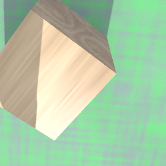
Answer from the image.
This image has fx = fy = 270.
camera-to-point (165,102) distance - 17.9 centimeters
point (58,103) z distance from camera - 12.0 centimeters
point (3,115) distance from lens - 18.4 centimeters
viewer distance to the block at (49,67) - 11.3 centimeters
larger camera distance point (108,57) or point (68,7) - point (68,7)
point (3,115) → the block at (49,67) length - 8.6 centimeters
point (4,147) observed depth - 19.6 centimeters
